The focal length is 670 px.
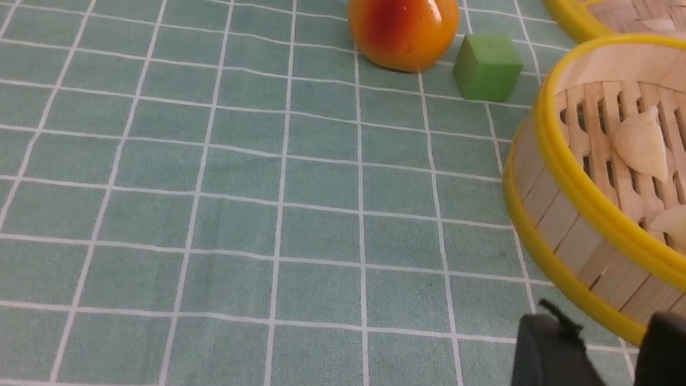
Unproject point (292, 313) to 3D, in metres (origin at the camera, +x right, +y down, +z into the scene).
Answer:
(-0.026, 0.062, 0.345)

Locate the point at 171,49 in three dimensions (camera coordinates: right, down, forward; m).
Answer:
(-0.119, -0.099, 0.468)

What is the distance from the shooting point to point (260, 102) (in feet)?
1.470

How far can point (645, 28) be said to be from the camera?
1.827 feet

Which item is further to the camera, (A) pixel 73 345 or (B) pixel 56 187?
(B) pixel 56 187

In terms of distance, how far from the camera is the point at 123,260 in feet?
1.143

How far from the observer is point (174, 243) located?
0.361 meters

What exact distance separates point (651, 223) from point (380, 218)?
15.4 centimetres

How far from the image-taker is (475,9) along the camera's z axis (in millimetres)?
575

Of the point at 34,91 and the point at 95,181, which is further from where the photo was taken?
the point at 34,91

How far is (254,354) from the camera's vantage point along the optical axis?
1.069 ft

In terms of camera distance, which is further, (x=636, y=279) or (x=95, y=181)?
(x=95, y=181)

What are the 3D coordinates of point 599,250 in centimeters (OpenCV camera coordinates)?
(13.4, 3.0, 35.4)

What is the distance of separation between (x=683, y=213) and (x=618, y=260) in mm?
60

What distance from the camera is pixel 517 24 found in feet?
1.867

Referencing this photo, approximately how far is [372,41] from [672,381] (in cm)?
39.5

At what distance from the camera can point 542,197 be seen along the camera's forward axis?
385 millimetres

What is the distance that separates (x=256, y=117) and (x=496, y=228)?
0.167 m

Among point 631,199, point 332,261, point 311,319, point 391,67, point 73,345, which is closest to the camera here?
point 73,345

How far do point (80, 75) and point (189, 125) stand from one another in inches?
3.20

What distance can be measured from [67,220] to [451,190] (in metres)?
0.224

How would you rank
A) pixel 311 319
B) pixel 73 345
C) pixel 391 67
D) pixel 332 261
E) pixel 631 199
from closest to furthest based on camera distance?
pixel 73 345, pixel 311 319, pixel 332 261, pixel 631 199, pixel 391 67

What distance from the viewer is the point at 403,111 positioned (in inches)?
18.43
